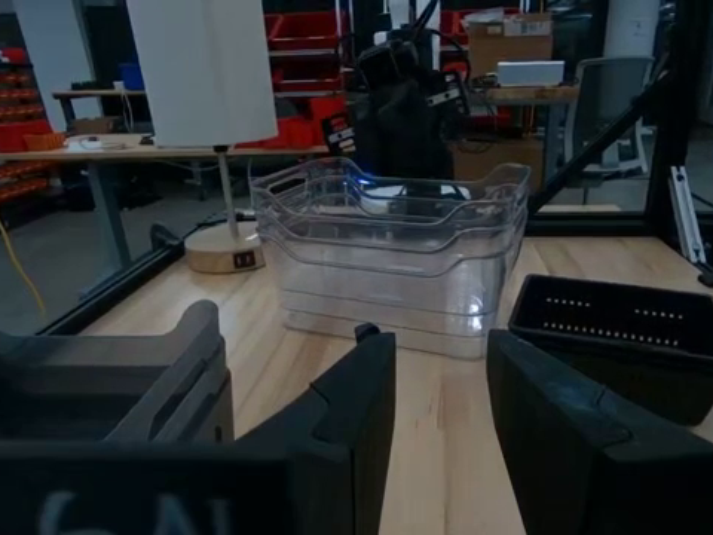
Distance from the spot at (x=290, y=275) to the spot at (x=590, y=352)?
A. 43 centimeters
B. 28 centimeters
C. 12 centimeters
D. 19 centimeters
B. 28 centimeters
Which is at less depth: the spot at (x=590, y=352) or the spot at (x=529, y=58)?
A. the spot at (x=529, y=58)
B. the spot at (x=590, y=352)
B. the spot at (x=590, y=352)
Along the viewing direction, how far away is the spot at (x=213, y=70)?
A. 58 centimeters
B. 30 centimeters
A. 58 centimeters
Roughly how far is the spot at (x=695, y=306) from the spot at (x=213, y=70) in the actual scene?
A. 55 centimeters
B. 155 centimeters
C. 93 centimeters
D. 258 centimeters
A. 55 centimeters
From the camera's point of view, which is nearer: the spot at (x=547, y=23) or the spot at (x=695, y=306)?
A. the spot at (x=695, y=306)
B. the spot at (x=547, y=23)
A. the spot at (x=695, y=306)
